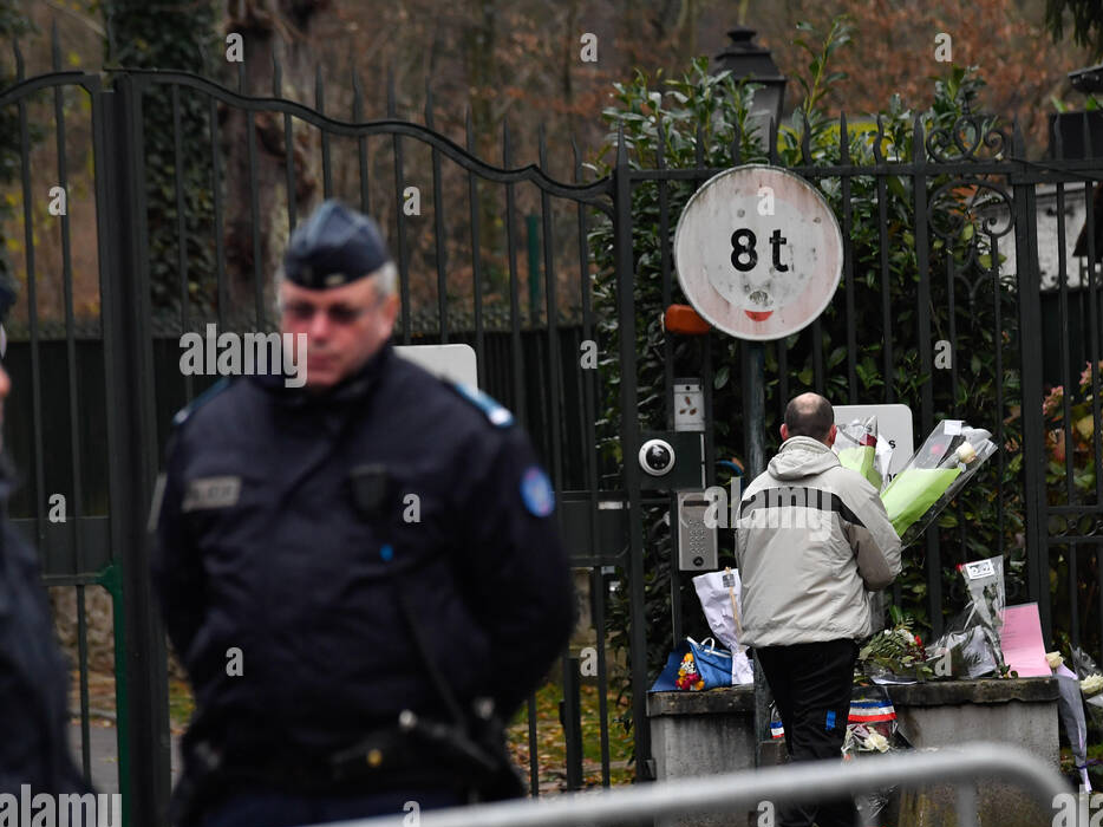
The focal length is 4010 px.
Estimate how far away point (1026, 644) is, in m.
17.281
